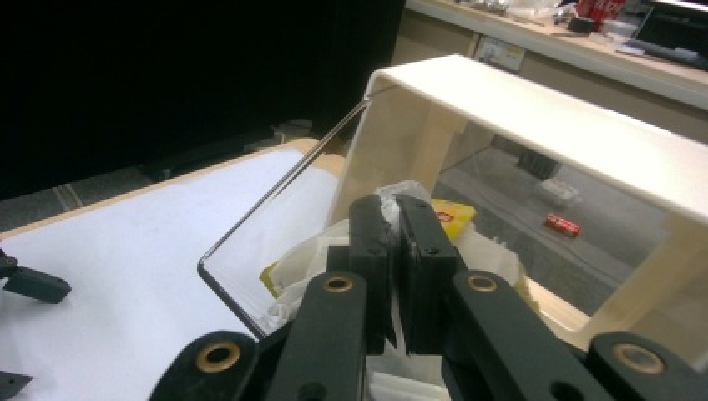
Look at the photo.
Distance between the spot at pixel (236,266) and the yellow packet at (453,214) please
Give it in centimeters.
10.4
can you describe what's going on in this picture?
a black robot gripper is reaching toward a pale, see-through-sided container with crumpled plastic and yellow packaging in it. the container sits on a white-topped table, with a dark backdrop on the left and a cluttered counter at the top right. part of another black gripper pokes in from the left edge.
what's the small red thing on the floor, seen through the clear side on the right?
a red can
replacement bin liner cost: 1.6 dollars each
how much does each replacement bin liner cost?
each one costs 1.6 dollars.
